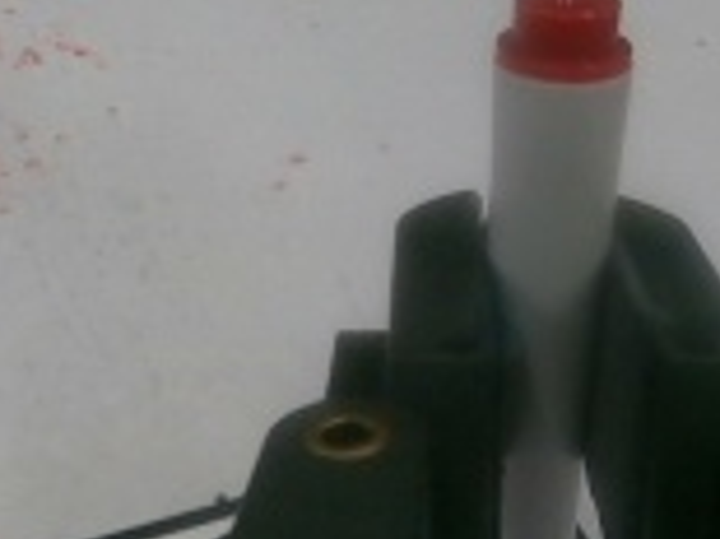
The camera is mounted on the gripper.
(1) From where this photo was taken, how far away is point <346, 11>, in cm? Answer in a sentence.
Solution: The camera is separated from point <346, 11> by 32.7 centimeters.
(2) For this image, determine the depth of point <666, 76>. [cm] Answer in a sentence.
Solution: Point <666, 76> sits 30.8 centimeters from the camera.
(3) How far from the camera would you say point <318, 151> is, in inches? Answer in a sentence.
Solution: Seen from the camera, point <318, 151> lies at a depth of 10.6 inches.
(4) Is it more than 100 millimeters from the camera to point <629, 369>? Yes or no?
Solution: no
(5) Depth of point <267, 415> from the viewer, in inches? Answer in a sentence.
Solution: Point <267, 415> has a depth from the camera of 8.0 inches.
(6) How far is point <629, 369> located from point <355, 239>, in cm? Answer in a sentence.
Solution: The real-world distance between point <629, 369> and point <355, 239> is approximately 16.5 centimeters.
